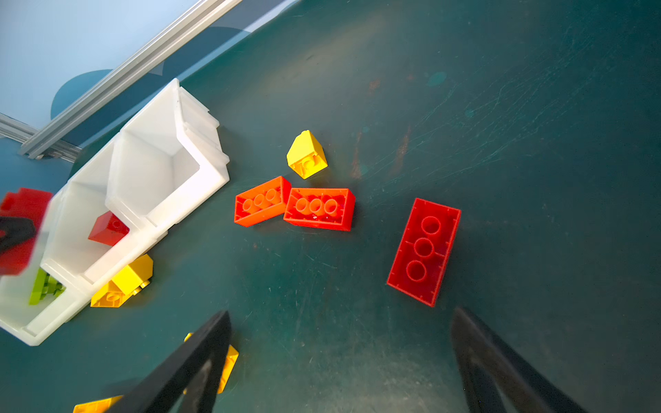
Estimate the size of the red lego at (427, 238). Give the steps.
Physical size ≈ 6.4 cm
Edges: (410, 296), (438, 204)
Apparent size = √((438 − 410)² + (296 − 204)²) = 96 px
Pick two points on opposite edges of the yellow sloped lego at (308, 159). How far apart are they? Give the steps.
Physical size ≈ 4.0 cm
Edges: (294, 141), (318, 171)
Apparent size = √((318 − 294)² + (171 − 141)²) = 38 px
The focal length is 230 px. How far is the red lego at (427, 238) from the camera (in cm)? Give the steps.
Depth = focal length × physical size / apparent size = 230 × 6.4 / 96 = 15.3 cm
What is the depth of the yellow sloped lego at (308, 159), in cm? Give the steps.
Depth = focal length × physical size / apparent size = 230 × 4.0 / 38 = 24.2 cm
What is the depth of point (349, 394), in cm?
16.8
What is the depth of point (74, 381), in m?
0.300
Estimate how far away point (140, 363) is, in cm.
26.4
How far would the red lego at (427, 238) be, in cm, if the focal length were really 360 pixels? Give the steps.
Depth = focal length × physical size / apparent size = 360 × 6.4 / 96 = 24.0 cm
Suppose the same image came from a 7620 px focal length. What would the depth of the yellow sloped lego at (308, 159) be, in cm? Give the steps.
Depth = focal length × physical size / apparent size = 7620 × 4.0 / 38 = 802.1 cm
